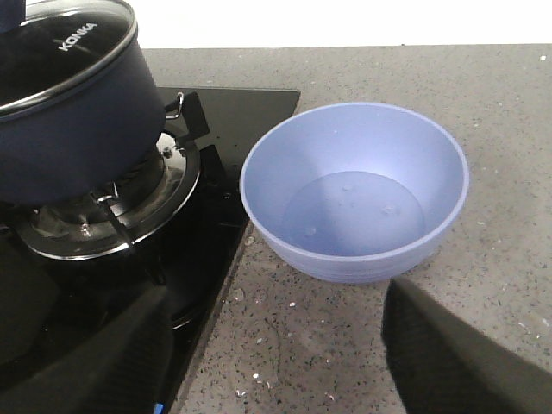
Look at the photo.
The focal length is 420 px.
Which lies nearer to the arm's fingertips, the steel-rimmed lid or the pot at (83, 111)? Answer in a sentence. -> It would be the pot.
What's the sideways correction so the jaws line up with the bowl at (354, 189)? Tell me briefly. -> Approximately 6.4 cm to the right.
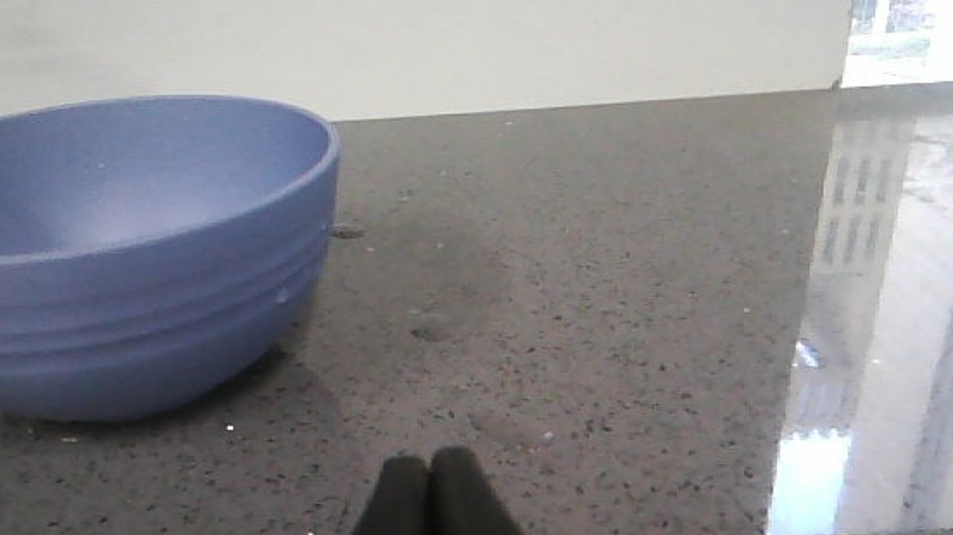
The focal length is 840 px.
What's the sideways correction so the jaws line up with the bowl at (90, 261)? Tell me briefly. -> Approximately 7.7 cm to the left.
